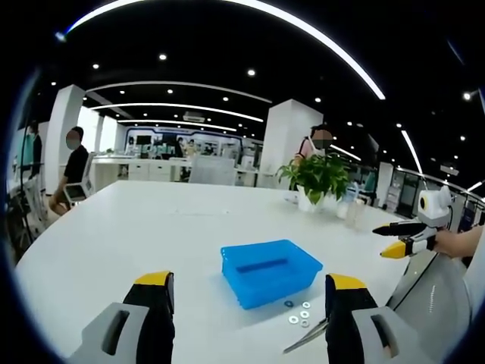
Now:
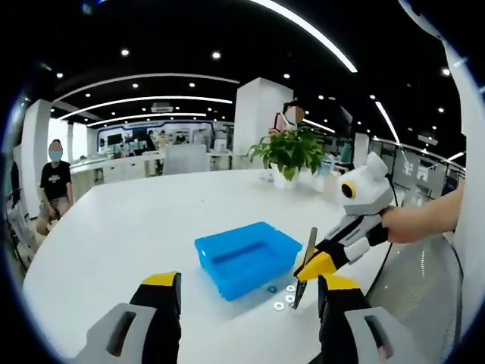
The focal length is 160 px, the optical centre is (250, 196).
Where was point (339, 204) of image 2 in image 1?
[359, 232]
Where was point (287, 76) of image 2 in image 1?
[318, 100]
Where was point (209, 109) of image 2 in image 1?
[240, 125]
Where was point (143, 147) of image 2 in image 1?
[171, 152]
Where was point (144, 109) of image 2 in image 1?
[176, 116]
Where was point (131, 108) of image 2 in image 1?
[163, 112]
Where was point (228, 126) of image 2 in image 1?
[257, 144]
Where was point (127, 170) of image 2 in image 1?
[153, 171]
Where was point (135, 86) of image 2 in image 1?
[169, 91]
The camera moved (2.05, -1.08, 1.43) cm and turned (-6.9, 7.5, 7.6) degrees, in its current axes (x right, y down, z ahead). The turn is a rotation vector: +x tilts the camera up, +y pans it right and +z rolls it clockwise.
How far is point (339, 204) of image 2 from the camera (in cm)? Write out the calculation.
Match in image 1: (359, 232)
Lens distortion: too large to triangulate
Depth ≈ 66.1 cm
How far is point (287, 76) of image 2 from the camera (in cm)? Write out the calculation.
Match in image 1: (318, 100)
Lens distortion: too large to triangulate
Depth ≈ 262.2 cm
